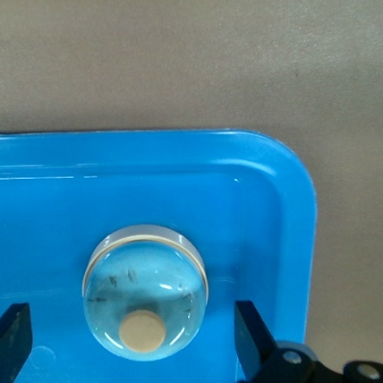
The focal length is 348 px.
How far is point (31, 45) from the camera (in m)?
0.161
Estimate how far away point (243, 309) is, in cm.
13.8
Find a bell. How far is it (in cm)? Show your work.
Location: (146, 292)
Edge pixels: (145, 224), (145, 361)
Apparent size = 361 − 224 = 137 px
Real size ≈ 6.2 cm
Distance = focal length × real size ÷ apparent size = 348 × 6.2 ÷ 137 = 15.7 cm
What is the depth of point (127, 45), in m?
0.160
